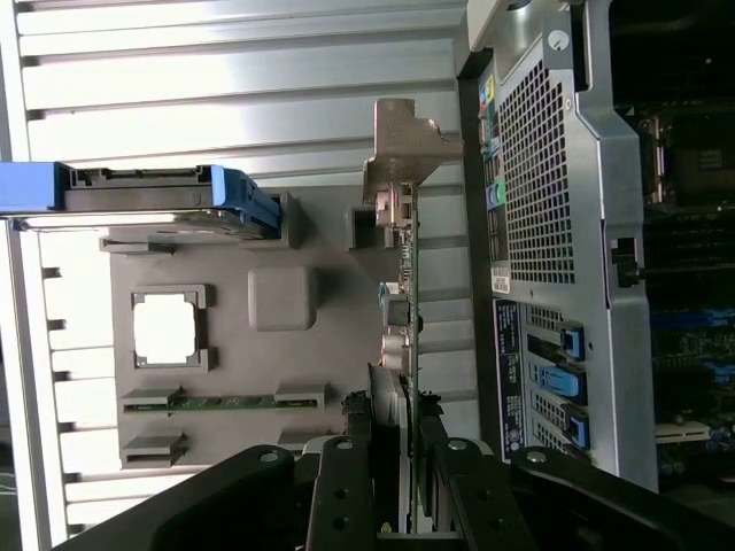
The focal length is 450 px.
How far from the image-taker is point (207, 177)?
0.189 meters

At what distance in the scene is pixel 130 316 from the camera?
13.12 inches

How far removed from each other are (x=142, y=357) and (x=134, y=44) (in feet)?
0.780

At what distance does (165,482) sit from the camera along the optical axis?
350mm

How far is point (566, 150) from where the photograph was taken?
0.662ft

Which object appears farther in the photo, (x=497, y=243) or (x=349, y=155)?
(x=349, y=155)

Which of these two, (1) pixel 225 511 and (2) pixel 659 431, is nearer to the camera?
(1) pixel 225 511

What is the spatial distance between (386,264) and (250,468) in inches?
10.02

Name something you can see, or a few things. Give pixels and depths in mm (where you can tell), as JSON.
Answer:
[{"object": "grey tray", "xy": [280, 299], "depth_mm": 200}, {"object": "gpu", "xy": [403, 333]}, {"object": "computer case", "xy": [550, 230], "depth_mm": 227}, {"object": "silver bracket", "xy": [403, 155], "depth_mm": 125}]

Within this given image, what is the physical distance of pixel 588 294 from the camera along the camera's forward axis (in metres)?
0.192

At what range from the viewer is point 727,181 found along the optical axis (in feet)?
1.066

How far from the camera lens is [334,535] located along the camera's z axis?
73 mm

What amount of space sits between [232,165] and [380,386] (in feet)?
0.837

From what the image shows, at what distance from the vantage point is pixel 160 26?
34.2cm

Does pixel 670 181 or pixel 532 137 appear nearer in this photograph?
pixel 532 137

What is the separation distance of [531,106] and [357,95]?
14.8 cm

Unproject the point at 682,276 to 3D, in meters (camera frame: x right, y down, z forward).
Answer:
(0.232, -0.004, 0.328)

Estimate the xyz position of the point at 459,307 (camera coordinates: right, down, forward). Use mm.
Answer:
(72, 20, 348)
